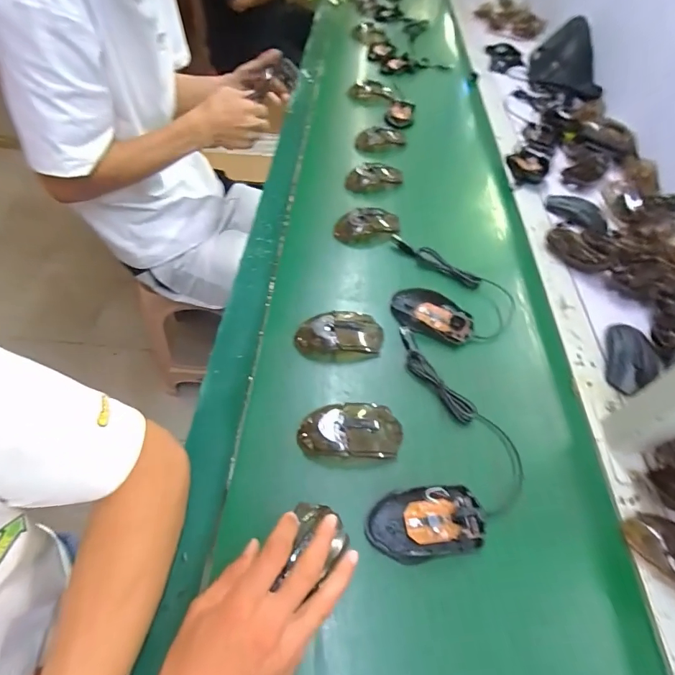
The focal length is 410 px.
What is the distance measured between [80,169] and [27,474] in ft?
1.716

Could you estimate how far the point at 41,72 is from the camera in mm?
536

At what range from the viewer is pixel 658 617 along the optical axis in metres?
0.371

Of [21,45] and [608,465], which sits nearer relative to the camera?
[608,465]

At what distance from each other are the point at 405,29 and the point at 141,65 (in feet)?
3.151

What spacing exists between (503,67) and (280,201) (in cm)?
94.3

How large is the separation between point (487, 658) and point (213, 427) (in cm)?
43.7

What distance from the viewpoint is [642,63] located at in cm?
135.6

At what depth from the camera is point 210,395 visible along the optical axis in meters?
0.458

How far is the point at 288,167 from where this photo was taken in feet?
2.488

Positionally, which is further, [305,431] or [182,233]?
[182,233]

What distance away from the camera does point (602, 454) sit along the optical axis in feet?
1.523

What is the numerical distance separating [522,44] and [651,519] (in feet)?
4.884

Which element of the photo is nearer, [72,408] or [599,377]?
[72,408]

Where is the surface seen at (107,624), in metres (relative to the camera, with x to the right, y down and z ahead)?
(-0.165, 0.206, 0.293)

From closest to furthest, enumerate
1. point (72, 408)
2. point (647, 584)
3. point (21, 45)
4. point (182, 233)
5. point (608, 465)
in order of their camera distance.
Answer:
point (72, 408) → point (647, 584) → point (608, 465) → point (21, 45) → point (182, 233)

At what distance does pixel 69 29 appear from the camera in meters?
0.518

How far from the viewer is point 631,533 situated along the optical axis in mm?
405

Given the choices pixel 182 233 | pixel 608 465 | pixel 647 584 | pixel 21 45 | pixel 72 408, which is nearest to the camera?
pixel 72 408

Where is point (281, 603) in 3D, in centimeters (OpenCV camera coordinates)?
(-4.2, 19.8, 30.3)

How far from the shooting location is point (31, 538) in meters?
0.322

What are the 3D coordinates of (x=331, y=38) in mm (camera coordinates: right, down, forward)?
(-19, -875, 1192)

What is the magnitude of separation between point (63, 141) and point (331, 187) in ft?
1.354
